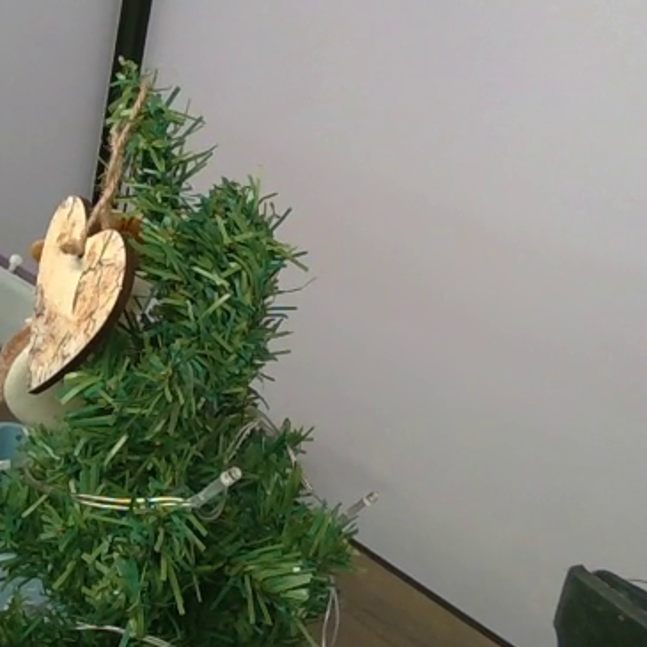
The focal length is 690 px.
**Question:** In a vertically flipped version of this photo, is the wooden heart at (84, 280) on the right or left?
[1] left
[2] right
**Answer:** 1

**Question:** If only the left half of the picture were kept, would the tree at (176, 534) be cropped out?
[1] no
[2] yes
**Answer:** 1

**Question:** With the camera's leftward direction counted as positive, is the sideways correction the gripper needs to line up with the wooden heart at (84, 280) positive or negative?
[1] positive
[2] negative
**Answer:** 1

